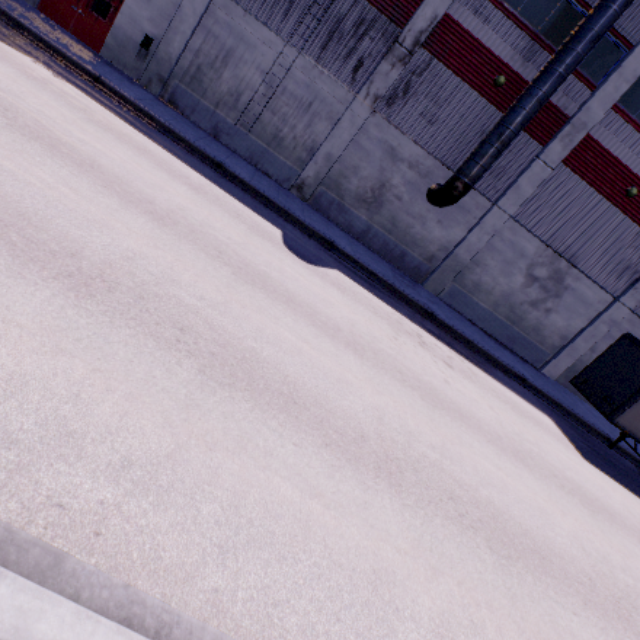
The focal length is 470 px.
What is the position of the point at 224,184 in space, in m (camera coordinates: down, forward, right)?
(-4.61, 15.12, -3.26)

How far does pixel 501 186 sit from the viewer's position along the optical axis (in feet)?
71.8

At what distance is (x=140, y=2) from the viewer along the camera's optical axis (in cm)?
1750

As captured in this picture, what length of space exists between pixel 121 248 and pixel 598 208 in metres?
22.5

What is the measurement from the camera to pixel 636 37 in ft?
64.5

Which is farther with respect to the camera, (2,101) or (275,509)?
(2,101)

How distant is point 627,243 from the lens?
23436 mm

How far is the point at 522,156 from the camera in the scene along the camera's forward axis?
21355mm

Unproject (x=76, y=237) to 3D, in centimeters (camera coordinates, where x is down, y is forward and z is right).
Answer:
(-120, 630, -355)

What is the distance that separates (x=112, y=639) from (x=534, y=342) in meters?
25.7

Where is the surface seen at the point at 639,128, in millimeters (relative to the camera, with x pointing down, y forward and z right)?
(-8268, 21238, 13435)

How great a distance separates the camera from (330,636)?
4.19 m

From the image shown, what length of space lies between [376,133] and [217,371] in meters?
17.3

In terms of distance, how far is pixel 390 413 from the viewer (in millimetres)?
8901

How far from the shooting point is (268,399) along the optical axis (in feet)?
21.1

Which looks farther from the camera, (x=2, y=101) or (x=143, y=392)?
(x=2, y=101)

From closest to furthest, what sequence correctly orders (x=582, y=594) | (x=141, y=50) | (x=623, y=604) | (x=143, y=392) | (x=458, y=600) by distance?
1. (x=143, y=392)
2. (x=458, y=600)
3. (x=582, y=594)
4. (x=623, y=604)
5. (x=141, y=50)

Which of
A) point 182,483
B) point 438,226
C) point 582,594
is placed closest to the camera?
point 182,483

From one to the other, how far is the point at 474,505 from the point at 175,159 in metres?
11.8

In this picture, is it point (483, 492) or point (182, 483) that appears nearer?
point (182, 483)

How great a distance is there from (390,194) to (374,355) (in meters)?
12.7

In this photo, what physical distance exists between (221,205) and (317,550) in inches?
394

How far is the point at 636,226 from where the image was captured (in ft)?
75.8
